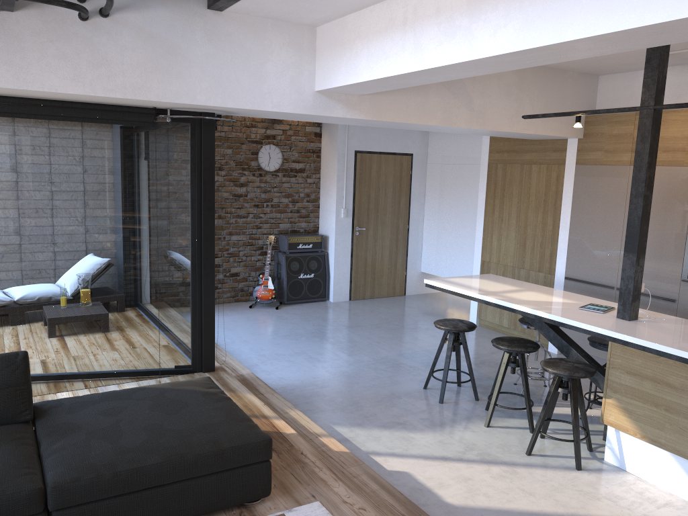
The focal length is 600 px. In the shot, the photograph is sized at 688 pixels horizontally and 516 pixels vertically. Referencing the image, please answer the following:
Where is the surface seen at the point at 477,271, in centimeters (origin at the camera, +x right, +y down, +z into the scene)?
(164, 5, 733)

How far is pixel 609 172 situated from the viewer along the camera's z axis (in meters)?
5.71

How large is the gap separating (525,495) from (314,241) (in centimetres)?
530

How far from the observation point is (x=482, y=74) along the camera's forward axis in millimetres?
3374

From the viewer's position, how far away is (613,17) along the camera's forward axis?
229 centimetres

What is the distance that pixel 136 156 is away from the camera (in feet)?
14.6

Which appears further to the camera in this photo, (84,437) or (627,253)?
(627,253)

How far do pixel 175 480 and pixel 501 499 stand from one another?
188 centimetres

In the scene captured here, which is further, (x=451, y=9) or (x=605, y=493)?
(x=605, y=493)

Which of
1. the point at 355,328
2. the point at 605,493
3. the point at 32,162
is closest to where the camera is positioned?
the point at 605,493

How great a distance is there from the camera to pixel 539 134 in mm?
5644

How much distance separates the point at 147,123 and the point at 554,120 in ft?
12.2

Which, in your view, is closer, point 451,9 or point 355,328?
point 451,9

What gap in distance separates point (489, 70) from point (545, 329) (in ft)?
7.45

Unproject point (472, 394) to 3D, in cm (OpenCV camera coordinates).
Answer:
(110, 109, 510)

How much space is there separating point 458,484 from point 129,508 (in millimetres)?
1935

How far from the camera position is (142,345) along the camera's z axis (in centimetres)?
470

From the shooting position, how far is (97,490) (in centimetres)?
253

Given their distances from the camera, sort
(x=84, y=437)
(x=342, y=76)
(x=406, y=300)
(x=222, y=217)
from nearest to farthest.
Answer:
1. (x=84, y=437)
2. (x=342, y=76)
3. (x=222, y=217)
4. (x=406, y=300)

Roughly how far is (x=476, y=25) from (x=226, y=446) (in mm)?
2371

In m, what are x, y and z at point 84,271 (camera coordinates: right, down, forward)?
(-1.96, 0.03, 4.51)

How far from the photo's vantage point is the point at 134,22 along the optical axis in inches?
145

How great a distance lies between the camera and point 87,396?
332cm
